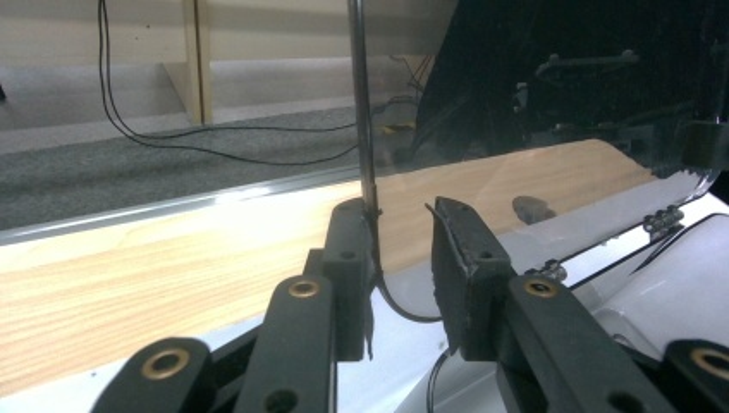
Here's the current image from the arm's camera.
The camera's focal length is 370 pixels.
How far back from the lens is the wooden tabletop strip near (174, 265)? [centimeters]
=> Approx. 22.8 centimeters.
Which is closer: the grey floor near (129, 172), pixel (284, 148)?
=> The grey floor near (129, 172).
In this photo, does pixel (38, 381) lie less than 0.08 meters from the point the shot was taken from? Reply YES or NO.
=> NO.
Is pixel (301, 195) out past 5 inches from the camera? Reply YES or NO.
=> YES.
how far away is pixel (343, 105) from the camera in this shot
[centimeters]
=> Approx. 167.6 centimeters.
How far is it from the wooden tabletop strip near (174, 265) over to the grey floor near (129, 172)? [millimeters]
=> Approx. 1077 millimeters.
